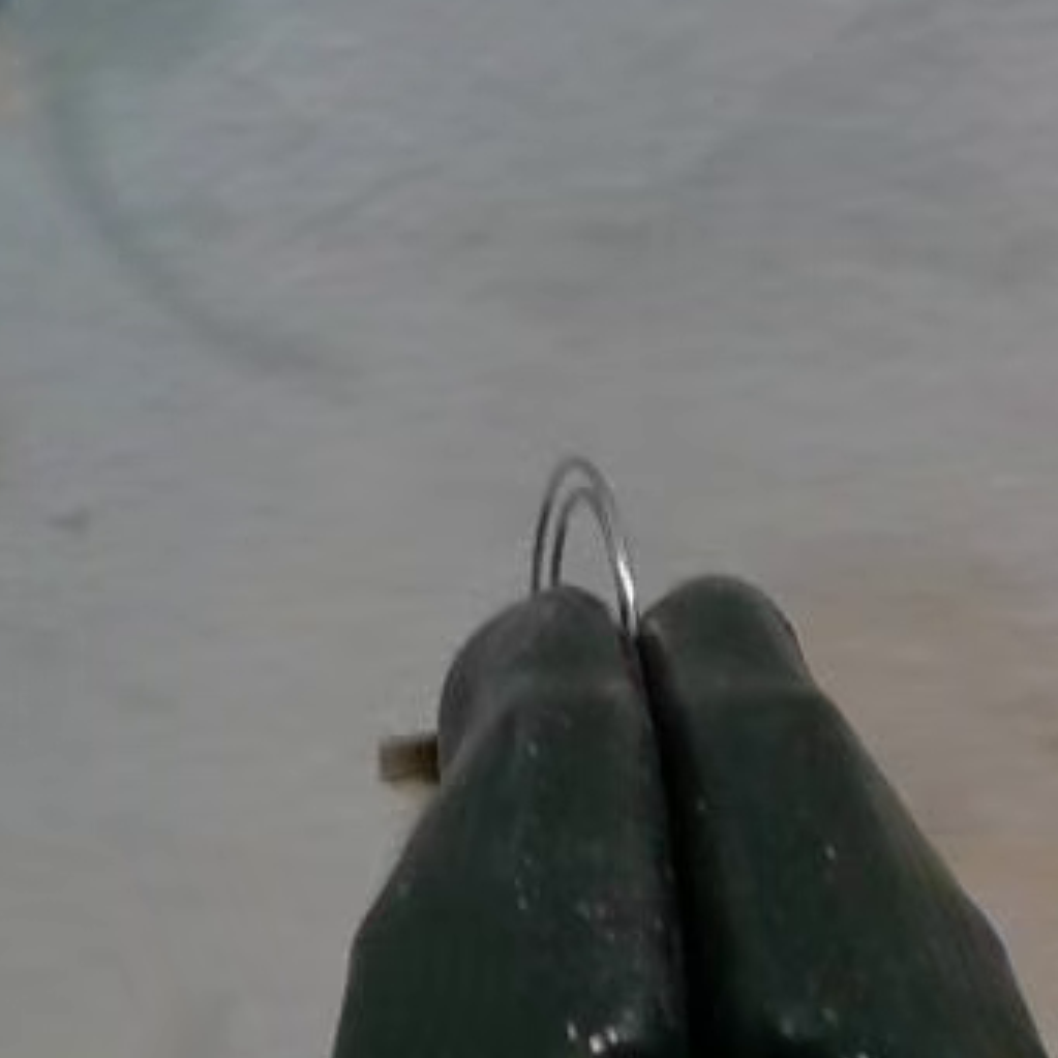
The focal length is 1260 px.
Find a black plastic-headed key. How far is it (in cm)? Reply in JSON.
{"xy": [547, 848], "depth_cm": 6.3}
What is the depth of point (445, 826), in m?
0.07
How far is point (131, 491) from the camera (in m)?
0.19
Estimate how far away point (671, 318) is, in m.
0.16
